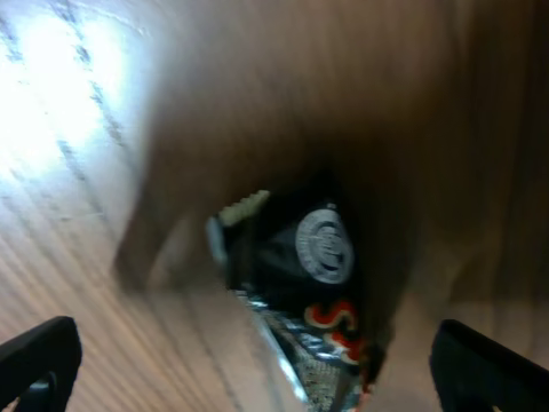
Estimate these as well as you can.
What is the depth value of the dark packet in centimeters?
~7 centimetres.
Which one, up or down in the camera frame, makes the tool point straight at the dark packet?
Up.
Which way must you shift to be aligned with the dark packet: left or right?
Right.
